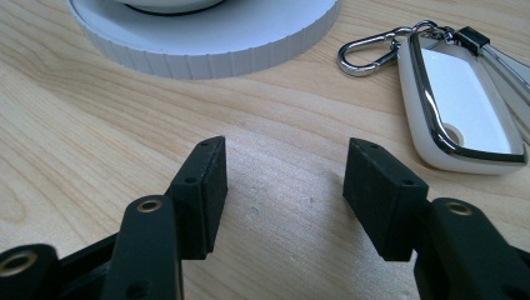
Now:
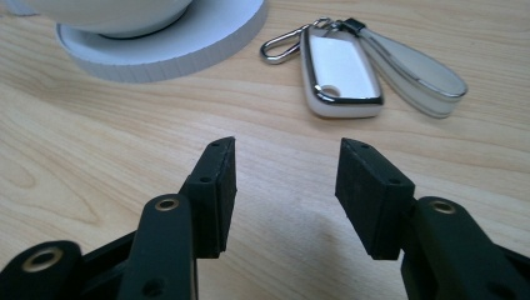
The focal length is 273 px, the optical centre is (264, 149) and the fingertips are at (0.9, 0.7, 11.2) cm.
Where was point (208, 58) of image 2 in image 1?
[270, 55]
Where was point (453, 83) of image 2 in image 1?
out of view
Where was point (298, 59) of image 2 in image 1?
[389, 74]
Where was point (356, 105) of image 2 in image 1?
[488, 162]
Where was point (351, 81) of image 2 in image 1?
[476, 124]
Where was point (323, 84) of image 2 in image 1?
[442, 121]
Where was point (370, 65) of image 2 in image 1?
[502, 102]
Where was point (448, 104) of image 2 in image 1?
out of view
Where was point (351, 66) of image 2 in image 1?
[473, 99]
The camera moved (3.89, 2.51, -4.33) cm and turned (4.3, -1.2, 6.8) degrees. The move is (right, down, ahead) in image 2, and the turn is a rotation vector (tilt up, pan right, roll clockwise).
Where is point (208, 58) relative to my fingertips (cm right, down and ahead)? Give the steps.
Match in image 1: (270, 55)
Lens distortion: small
Without the rotation = (270, 55) rotated by (-4.3, 1.2, -6.8) degrees = (266, 77)
Shift in x = 266 - 208 = 58 px
Pixels from centre = 266 - 264 = 2 px
Depth = (focal length * move right - pixels from centre * move ahead) / shift = (273 * 3.89 - 2 * (-4.33)) / 58 = (1061.97 - (-8.66)) / 58 = 1070.63 / 58 = 18.5 cm
Right of the camera = (x - centre x) * depth / focal length = (208 - 264) * 18.5 / 273 = -3.8 cm
Down from the camera = (y - centre y) * depth / focal length = (58 - 149) * 18.5 / 273 = -6.2 cm
From the fingertips = (right, down, depth) - fingertips = (-3.8, -6.2, 18.5) - (0.9, 0.7, 11.2) = (-4.7, -6.9, 7.3) cm
Would closing now pinch that exact spot? no
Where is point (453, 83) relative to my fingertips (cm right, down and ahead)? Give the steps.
Match in image 1: out of view, so can't triangulate
Depth by eye ≈ 14.1 cm
Right of the camera ≈ 9.9 cm
Down from the camera ≈ -3.5 cm
From the fingertips = (right, down, depth) - fingertips = (9.9, -3.5, 14.1) - (0.9, 0.7, 11.2) = (9.0, -4.2, 2.9) cm
Would closing now pinch that exact spot? no
